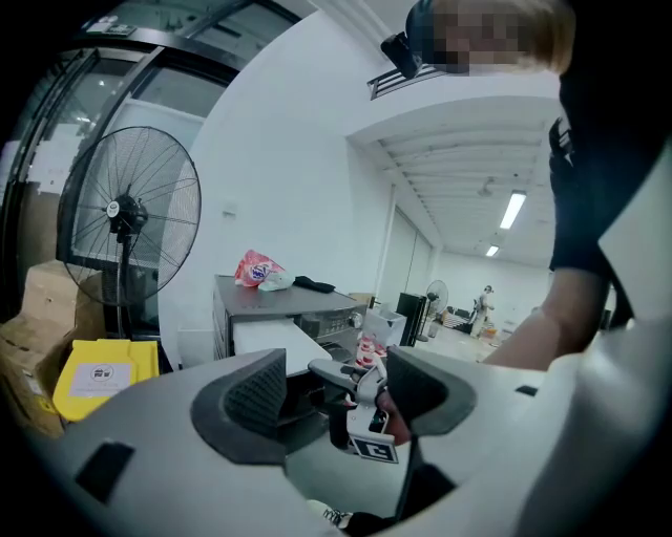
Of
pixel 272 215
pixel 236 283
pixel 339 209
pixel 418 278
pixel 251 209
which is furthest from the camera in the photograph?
pixel 418 278

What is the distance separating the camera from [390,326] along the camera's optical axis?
165.0 centimetres

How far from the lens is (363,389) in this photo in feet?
0.625

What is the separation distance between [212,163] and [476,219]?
14.332 ft

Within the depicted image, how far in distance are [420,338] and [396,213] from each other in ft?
8.922

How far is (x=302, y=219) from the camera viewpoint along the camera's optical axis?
1.322 metres

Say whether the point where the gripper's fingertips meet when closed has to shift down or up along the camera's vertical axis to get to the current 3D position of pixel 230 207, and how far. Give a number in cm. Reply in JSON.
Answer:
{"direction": "up", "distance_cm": 46.7}

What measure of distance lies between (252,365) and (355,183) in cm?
197.6

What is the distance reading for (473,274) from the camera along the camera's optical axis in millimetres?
4297

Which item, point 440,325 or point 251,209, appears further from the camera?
point 440,325

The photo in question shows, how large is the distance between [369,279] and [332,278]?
0.722 m

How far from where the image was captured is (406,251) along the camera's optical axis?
340.3 centimetres

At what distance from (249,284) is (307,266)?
81.6cm

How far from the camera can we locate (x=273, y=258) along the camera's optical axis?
118.8 centimetres

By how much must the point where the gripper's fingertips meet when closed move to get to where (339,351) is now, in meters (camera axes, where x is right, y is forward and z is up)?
(-0.002, 0.485, -0.286)

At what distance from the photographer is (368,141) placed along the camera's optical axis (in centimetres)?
149.5

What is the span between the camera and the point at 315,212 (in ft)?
4.594

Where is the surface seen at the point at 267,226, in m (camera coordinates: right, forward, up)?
(-0.535, 1.111, 0.321)

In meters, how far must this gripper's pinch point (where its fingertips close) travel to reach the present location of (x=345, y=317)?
0.547

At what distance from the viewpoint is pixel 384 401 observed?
0.175 meters

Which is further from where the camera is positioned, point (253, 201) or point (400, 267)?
point (400, 267)

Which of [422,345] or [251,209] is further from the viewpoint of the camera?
[422,345]

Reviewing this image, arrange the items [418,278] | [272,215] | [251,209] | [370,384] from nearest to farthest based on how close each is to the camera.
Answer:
[370,384] → [251,209] → [272,215] → [418,278]

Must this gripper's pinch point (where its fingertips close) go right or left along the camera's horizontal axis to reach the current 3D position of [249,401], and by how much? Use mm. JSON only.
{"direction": "left", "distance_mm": 46}

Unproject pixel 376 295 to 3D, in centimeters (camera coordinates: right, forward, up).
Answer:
(57.7, 232.9, -40.7)

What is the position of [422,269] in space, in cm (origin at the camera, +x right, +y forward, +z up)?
(259.4, 452.3, -1.9)

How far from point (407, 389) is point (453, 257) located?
620.4 centimetres
